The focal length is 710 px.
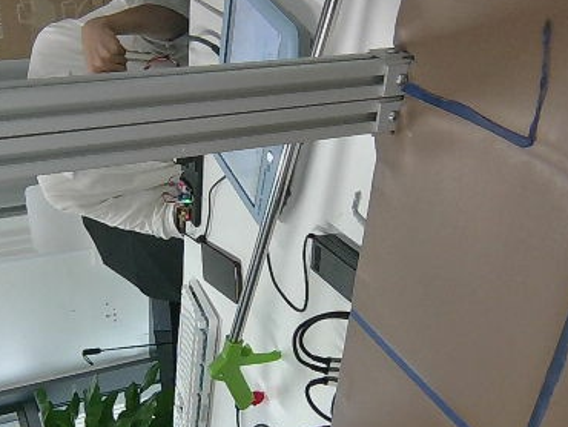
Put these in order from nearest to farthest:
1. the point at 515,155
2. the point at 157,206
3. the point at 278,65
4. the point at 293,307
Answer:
the point at 515,155, the point at 278,65, the point at 293,307, the point at 157,206

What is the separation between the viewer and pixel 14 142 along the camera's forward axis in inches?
18.46

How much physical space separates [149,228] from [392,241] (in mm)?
1206

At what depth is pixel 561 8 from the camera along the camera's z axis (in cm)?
47.4

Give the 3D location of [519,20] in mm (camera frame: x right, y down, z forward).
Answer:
(155, -127, 504)

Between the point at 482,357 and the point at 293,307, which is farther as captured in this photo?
the point at 293,307

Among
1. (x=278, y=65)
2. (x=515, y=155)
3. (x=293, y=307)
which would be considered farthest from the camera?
(x=293, y=307)

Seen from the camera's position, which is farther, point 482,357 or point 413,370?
point 413,370

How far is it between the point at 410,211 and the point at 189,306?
0.820m

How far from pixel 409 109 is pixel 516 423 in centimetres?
26.2

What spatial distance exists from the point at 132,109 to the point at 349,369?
396 mm

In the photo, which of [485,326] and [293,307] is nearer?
[485,326]

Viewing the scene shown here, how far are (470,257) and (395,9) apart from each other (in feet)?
0.945

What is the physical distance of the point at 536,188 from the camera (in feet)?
1.666

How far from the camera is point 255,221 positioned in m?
1.095

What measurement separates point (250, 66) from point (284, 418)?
0.703 m

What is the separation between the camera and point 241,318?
986 mm

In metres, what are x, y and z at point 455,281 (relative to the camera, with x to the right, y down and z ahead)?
(0.138, 0.056, 0.594)

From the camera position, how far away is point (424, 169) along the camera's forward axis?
1.998 feet

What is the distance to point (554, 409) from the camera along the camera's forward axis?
51.8cm

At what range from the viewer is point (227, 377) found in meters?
1.048

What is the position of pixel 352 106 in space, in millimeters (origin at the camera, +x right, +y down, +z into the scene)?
(54, -85, 590)

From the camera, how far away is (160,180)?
67.69 inches
